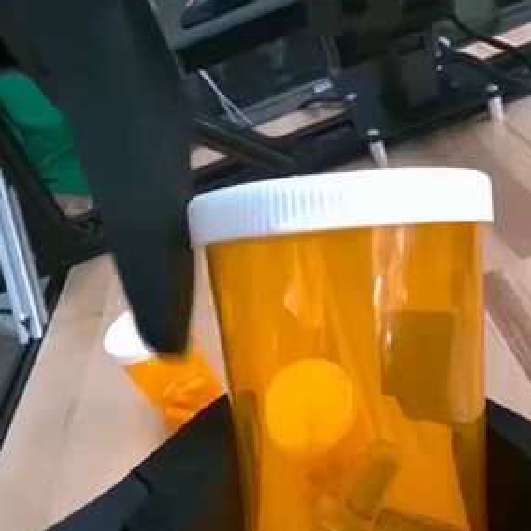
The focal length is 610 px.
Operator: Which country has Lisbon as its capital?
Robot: Portugal
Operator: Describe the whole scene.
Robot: A translucent orange bottle with a white lid is close to the camera, between dark gripper fingers. A second orange bottle with a white lid and some contents lies on a light wood-look surface behind it. Black frame parts and cables are in the background, with something green at the left.
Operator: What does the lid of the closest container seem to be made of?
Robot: White plastic
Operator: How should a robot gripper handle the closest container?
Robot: Grip it gently but firmly around its sides, keeping it steady so the plastic isn't crushed or dropped.
